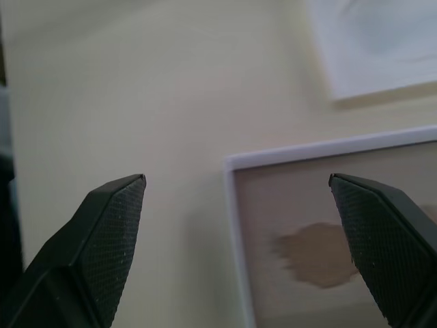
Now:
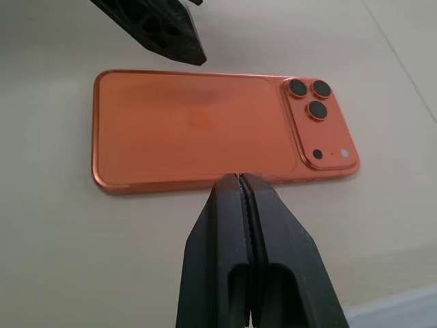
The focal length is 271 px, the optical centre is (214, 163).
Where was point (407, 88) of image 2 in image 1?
out of view
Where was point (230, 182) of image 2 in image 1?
on the gripper
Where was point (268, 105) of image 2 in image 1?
out of view
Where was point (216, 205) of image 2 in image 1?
on the gripper
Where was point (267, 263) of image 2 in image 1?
on the gripper
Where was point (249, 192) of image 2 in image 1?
on the gripper
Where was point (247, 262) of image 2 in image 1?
on the gripper
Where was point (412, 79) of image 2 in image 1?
out of view
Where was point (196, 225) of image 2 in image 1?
on the gripper
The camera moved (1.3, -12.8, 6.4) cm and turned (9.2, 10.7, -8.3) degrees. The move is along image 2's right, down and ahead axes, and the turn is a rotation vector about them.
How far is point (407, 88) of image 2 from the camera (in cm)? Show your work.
Match in image 1: out of view, so can't triangulate
Depth ≈ 25.5 cm
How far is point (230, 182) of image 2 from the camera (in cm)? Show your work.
Match in image 1: it moves with the camera, so can't triangulate
Depth ≈ 8.5 cm
